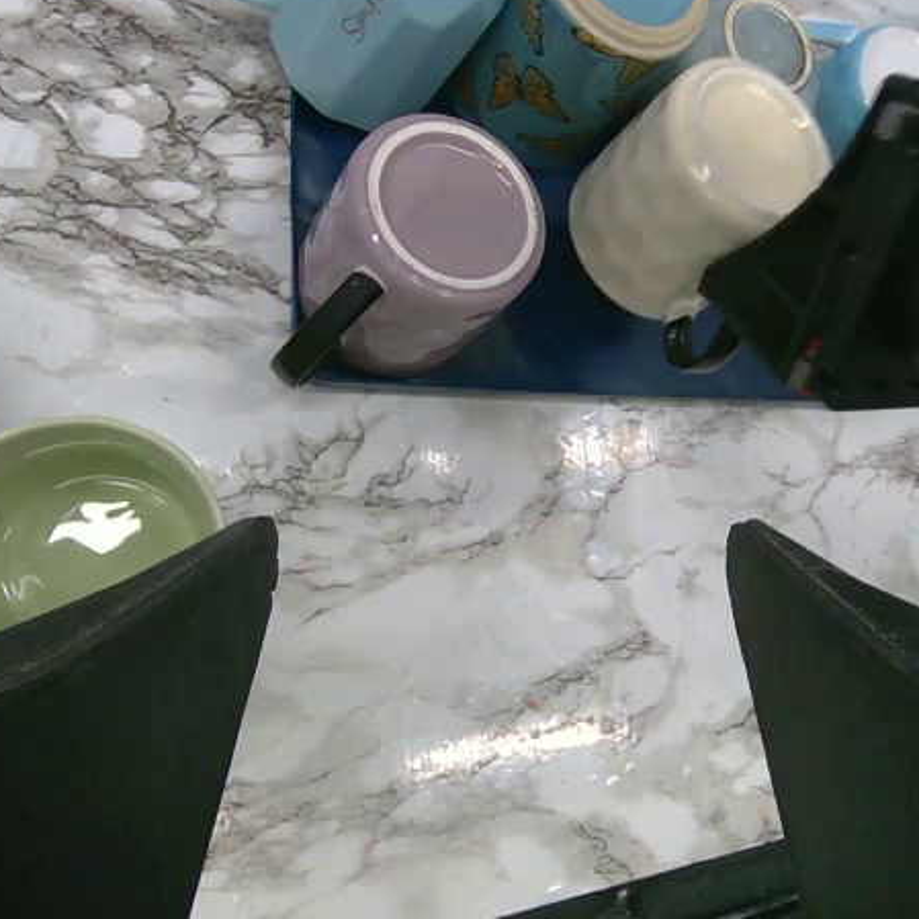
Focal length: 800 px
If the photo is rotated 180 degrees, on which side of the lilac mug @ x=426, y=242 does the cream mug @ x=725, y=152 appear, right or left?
left
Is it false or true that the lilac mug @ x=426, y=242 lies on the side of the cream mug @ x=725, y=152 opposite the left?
false
